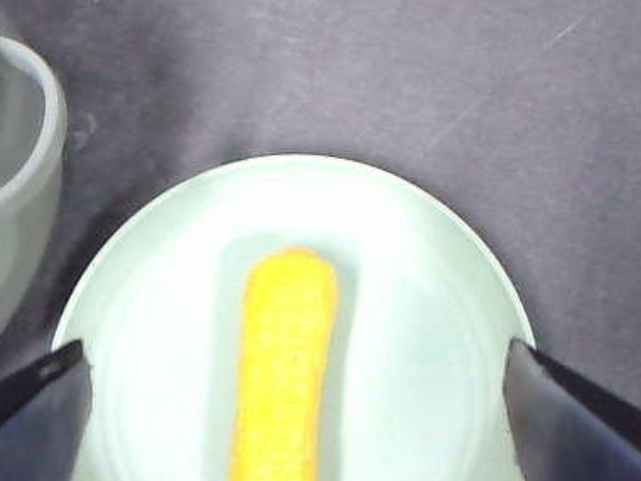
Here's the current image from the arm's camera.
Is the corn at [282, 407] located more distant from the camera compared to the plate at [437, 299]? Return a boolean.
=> false
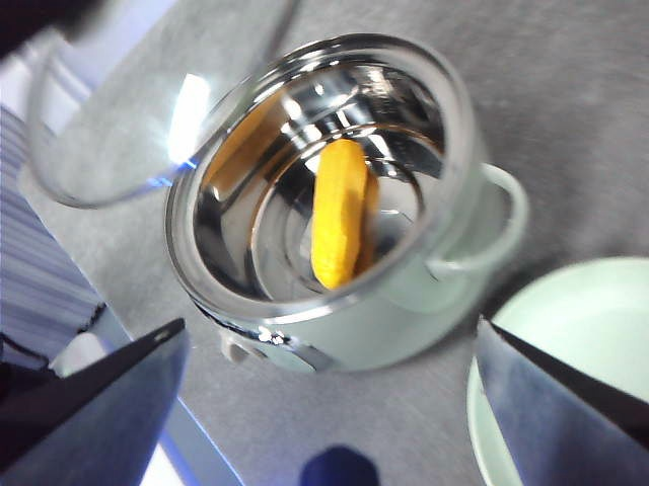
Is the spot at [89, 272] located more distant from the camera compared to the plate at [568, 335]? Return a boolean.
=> true
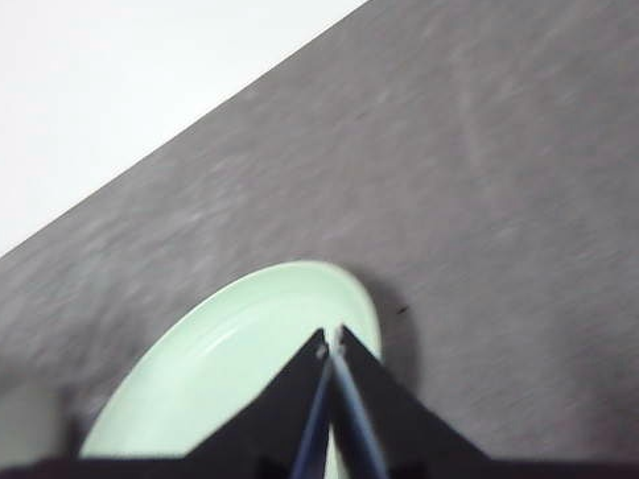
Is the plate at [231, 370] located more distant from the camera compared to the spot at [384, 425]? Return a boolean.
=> true
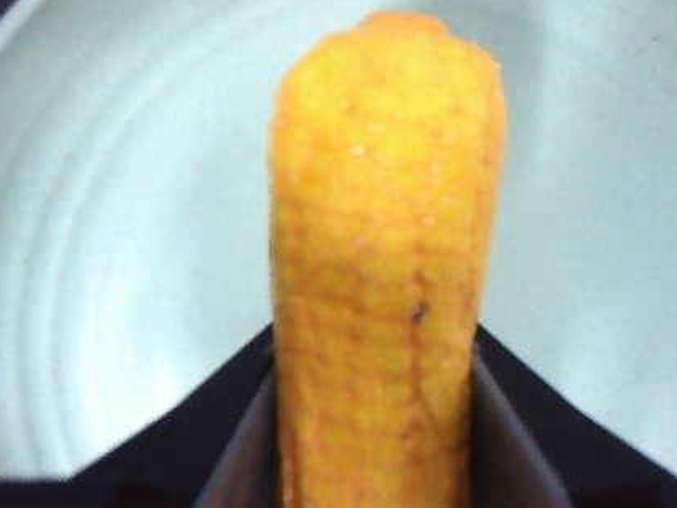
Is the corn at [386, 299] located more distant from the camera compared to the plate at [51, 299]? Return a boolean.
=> false
